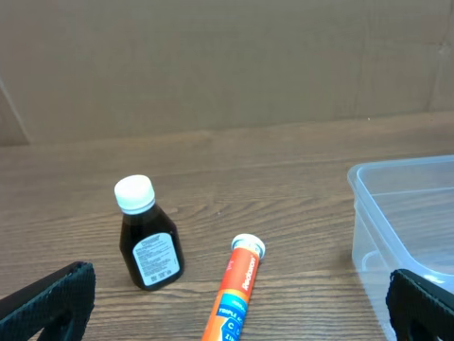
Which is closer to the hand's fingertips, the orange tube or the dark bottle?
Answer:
the orange tube
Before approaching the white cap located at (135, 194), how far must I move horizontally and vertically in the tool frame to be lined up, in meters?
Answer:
0.085 m to the left and 0.055 m down
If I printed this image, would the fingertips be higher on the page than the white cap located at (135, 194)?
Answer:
no
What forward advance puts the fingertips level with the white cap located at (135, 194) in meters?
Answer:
0.147 m
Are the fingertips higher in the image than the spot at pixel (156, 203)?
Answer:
no
